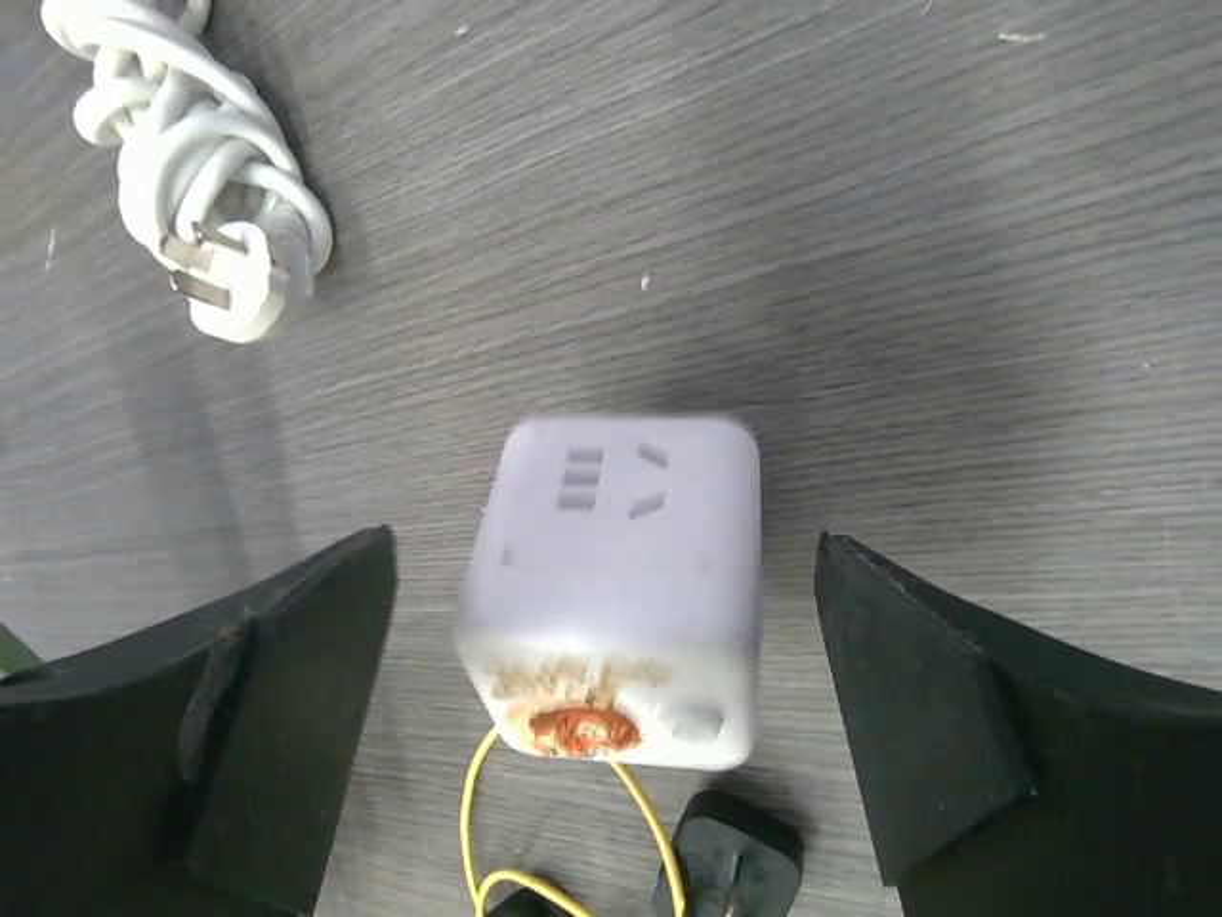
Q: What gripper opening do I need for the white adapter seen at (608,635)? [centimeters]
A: 4.9 cm
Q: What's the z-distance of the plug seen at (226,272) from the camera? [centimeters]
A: 21.4 cm
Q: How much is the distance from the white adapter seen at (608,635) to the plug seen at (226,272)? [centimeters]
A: 16.8 cm
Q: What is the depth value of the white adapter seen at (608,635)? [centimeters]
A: 11.7 cm
